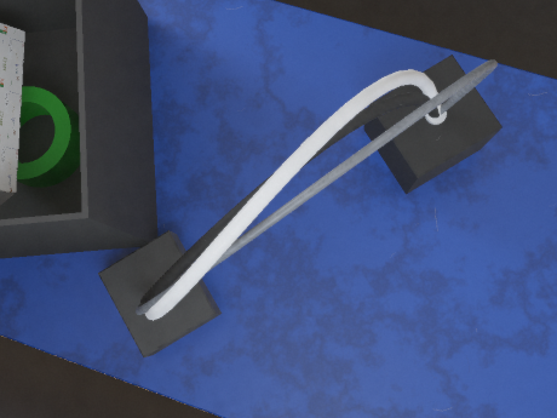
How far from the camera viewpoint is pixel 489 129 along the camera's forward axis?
2.054 feet

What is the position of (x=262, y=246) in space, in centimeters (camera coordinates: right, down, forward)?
(-2.0, 4.6, 71.7)

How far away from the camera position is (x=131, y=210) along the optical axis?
0.633 m

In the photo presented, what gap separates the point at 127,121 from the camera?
2.132ft

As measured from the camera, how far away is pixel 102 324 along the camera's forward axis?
0.716 m

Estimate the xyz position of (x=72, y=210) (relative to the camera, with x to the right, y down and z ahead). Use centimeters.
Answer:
(-25.8, 0.2, 74.0)

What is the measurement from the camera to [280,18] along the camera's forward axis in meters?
0.764

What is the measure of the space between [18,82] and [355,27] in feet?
1.337

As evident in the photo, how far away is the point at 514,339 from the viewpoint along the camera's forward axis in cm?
67.7

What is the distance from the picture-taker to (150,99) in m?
0.755

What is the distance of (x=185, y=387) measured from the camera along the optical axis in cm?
69.6

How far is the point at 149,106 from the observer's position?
747 millimetres

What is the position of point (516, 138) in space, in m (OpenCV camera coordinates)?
(0.286, -0.084, 0.716)

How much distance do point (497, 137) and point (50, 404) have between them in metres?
0.891
